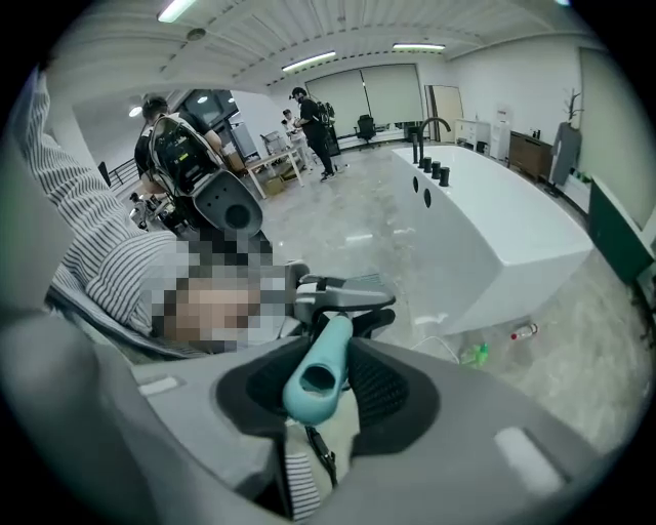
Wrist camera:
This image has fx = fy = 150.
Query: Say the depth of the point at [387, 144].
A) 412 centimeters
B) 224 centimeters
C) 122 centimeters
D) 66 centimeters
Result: A
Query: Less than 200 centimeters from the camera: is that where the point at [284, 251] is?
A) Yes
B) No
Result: A
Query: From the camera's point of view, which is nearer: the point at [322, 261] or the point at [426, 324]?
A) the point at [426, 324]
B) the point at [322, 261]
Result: A
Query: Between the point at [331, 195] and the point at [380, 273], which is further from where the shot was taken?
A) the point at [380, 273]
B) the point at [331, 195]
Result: B
